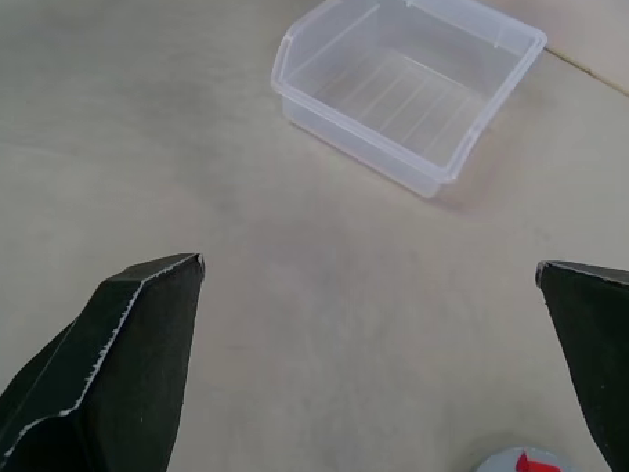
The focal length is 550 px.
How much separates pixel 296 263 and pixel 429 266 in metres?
0.060

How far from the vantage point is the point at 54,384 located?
6.2 centimetres

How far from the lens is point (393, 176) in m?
0.271

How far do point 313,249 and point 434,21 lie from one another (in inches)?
6.77

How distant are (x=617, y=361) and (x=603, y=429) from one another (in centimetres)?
1.2

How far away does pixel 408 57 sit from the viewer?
0.344 meters

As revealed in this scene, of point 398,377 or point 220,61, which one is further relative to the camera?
point 220,61

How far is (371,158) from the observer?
0.271m

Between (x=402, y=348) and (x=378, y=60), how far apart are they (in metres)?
0.196

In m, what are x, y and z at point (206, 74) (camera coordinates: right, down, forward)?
(-0.059, -0.090, 0.303)

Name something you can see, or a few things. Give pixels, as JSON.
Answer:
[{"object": "clear box", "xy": [405, 100]}]

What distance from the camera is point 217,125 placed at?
0.282 m

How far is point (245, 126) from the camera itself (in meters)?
0.284

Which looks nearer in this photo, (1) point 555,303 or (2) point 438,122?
(1) point 555,303

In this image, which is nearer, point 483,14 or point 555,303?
point 555,303

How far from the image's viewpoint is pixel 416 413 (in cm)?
20.5

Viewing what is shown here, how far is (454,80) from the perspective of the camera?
1.108 feet

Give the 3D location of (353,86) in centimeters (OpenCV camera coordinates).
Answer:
(2.3, -8.9, 32.1)
